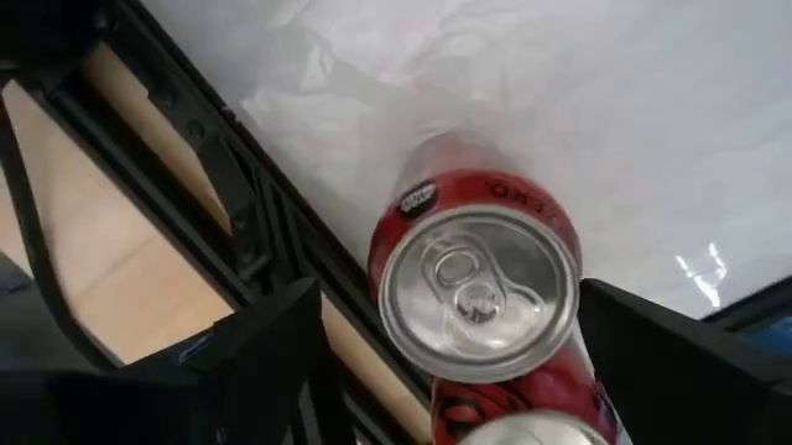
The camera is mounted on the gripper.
Which piece, right or left, would the black frame rail at (236, 210) land in if the picture were sliced top to bottom at a point between the black frame rail at (236, 210) and the upright red can at (475, 291)?
Answer: Left.
In pixel coordinates with the origin at the top-left and y increasing downward, which has the smaller y value: the upright red can at (475, 291) or the black frame rail at (236, 210)?
Answer: The black frame rail.
If the black frame rail at (236, 210) and the upright red can at (475, 291) were towed in a line straight toward the camera, would the upright red can at (475, 291) be in front?
Answer: Yes.
Which way should the camera pan to bring the black frame rail at (236, 210) to the centre of the view, left or right?
Answer: Left.
